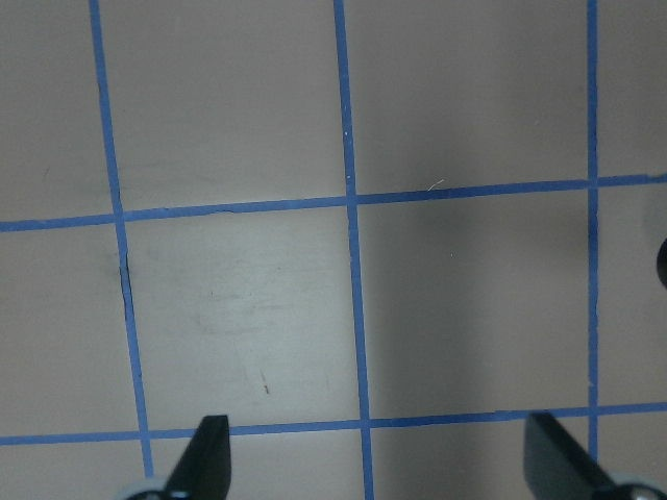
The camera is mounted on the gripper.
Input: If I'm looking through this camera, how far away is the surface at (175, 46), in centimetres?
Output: 47.4 centimetres
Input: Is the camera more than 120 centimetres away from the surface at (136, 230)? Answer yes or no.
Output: No
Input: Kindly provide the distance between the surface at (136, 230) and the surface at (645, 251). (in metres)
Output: 0.519 metres
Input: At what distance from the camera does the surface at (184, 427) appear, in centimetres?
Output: 52.1 centimetres
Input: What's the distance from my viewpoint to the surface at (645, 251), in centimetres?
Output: 48.6 centimetres
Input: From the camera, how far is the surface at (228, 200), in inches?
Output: 19.3 inches
